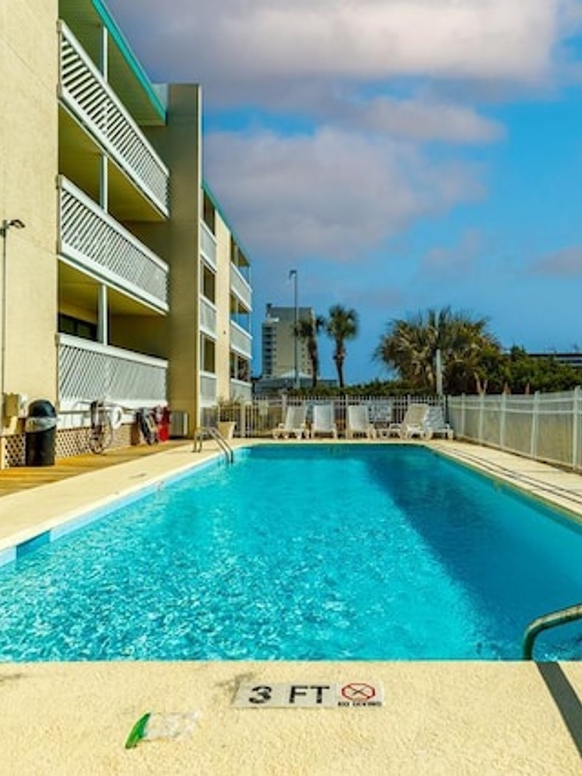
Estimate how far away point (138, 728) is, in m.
2.268
